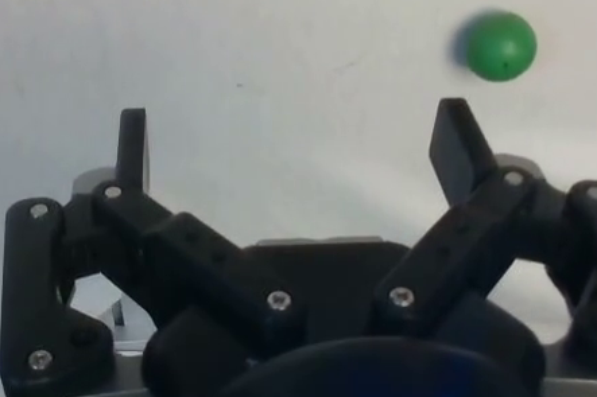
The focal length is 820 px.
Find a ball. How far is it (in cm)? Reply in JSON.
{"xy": [500, 46], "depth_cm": 51.1}
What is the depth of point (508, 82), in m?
0.57
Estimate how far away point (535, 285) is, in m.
0.69
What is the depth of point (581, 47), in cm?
55.0
